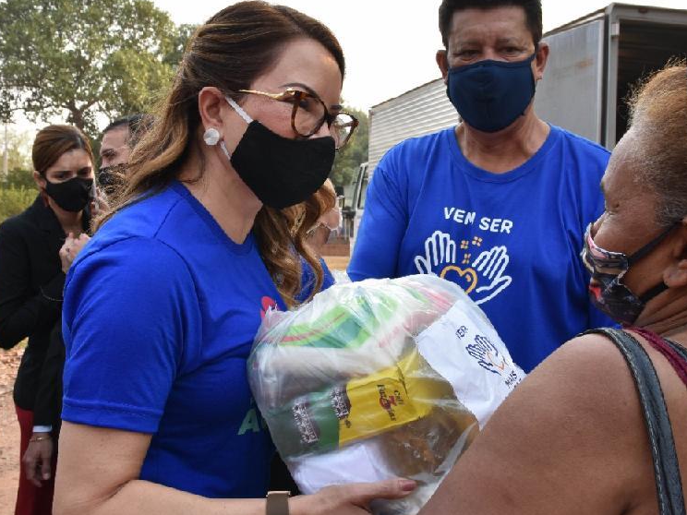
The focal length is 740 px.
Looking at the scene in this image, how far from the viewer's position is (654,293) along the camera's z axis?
127 cm

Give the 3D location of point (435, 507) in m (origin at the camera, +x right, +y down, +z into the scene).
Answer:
(0.14, 0.38, 1.11)

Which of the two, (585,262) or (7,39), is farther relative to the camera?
(7,39)

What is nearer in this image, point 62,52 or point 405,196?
point 405,196

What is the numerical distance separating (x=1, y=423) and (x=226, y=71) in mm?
7294

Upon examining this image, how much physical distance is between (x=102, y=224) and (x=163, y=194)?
0.51 feet

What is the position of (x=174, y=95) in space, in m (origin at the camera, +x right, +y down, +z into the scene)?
(-0.42, -0.40, 1.87)

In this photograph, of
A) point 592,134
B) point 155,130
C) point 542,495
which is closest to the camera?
point 542,495

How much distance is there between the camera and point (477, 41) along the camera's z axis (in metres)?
2.65

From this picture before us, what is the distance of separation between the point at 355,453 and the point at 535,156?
1.44 metres

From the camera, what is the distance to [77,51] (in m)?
33.1

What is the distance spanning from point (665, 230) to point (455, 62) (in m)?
1.67

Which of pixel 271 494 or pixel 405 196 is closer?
pixel 271 494

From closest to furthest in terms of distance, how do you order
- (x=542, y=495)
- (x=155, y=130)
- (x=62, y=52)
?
1. (x=542, y=495)
2. (x=155, y=130)
3. (x=62, y=52)

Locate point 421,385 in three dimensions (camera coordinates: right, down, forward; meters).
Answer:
(0.15, 0.24, 1.40)

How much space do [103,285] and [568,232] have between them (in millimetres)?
1472

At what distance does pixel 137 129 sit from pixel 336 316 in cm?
145

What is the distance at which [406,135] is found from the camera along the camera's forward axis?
13.2 metres

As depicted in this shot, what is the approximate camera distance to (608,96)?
5.97 metres

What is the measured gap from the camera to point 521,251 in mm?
2331

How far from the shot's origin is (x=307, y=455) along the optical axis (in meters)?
1.49

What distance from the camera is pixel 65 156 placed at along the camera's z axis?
3969 millimetres

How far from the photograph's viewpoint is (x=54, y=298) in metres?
3.56
